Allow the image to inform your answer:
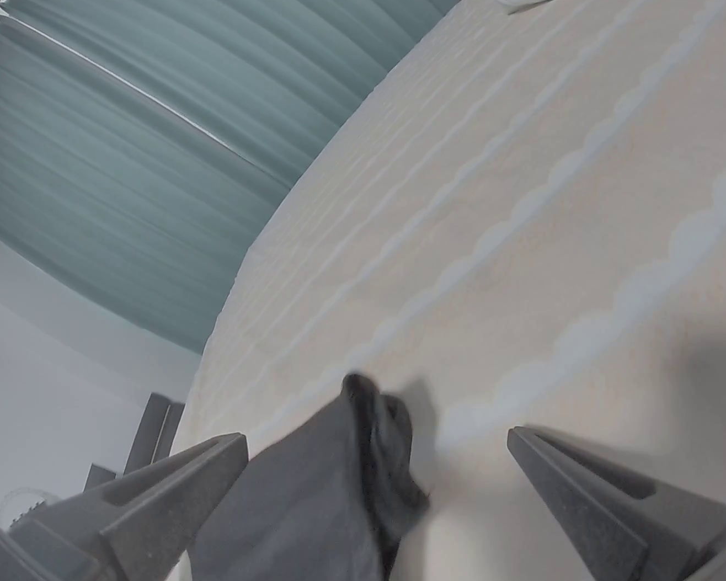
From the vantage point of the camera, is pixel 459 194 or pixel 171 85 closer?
pixel 459 194

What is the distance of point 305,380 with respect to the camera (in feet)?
0.77

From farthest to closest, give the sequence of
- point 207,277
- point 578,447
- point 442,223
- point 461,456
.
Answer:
point 207,277 → point 442,223 → point 461,456 → point 578,447

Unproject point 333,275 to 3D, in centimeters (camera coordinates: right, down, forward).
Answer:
(-3.1, -1.5, 29.7)

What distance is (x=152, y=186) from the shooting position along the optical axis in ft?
4.42

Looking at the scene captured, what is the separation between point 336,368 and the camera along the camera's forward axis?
0.21 metres

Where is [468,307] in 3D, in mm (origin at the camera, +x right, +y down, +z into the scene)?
(53, 9, 138)

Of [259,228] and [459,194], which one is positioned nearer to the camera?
[459,194]

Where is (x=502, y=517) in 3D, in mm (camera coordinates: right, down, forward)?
(48, 78, 76)

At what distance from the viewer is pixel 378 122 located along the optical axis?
0.53 metres

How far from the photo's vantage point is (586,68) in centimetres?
13.5

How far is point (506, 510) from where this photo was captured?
76 mm

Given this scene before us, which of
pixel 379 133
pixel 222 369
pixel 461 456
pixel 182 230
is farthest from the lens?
pixel 182 230

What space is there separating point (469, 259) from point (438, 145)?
0.523 ft

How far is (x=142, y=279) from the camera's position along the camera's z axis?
5.529 ft

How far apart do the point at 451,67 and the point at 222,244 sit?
163.3 centimetres

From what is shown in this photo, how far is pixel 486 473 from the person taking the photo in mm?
90

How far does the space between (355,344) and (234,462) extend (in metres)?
0.13

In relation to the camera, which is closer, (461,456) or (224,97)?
(461,456)

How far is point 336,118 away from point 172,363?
6.904 ft

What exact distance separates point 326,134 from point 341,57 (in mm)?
386

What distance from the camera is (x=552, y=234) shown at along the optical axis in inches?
4.57

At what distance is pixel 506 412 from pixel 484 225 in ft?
0.34
